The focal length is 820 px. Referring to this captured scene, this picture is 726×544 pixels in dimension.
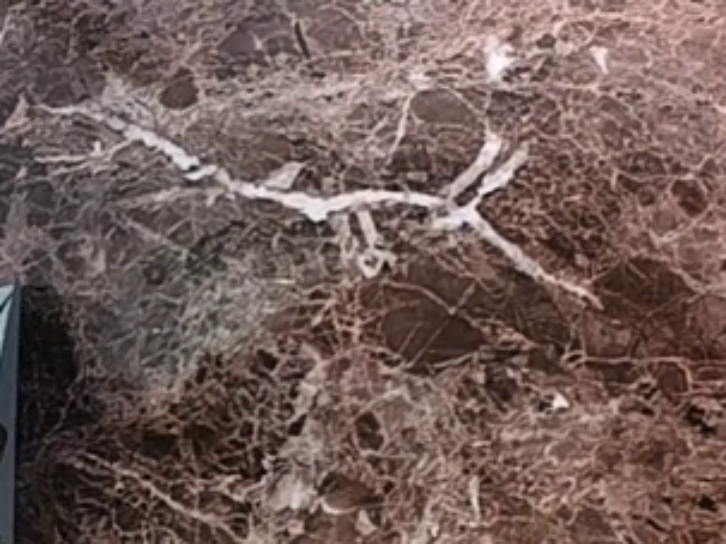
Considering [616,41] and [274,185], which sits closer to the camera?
[616,41]

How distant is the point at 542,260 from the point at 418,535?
0.078m

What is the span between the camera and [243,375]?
0.240 meters

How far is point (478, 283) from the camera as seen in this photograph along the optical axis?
0.723ft

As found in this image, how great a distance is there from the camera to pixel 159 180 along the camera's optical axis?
0.274 m

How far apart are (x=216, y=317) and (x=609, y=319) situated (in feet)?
0.385

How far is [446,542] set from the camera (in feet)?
0.666

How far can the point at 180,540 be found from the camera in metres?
0.232

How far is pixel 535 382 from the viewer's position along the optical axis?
206 mm

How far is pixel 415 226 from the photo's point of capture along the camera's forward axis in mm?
232

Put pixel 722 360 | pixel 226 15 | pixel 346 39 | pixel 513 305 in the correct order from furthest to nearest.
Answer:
1. pixel 226 15
2. pixel 346 39
3. pixel 513 305
4. pixel 722 360

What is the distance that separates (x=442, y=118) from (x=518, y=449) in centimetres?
9.7

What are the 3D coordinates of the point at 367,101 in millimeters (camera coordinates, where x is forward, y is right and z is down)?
(250, 2, -52)

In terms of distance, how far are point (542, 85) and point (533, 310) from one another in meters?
0.065

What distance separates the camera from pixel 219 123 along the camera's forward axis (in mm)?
271

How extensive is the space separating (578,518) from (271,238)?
0.122 meters

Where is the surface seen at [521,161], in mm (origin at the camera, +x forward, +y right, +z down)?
(225, 44, -30)

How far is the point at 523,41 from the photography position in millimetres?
234

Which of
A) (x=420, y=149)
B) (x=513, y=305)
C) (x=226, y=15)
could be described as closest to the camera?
(x=513, y=305)

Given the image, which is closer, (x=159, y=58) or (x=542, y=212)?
(x=542, y=212)

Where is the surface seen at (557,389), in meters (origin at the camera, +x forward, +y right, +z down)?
(0.204, 0.050, 0.029)

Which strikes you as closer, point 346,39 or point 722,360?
point 722,360

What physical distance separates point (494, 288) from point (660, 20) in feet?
0.298
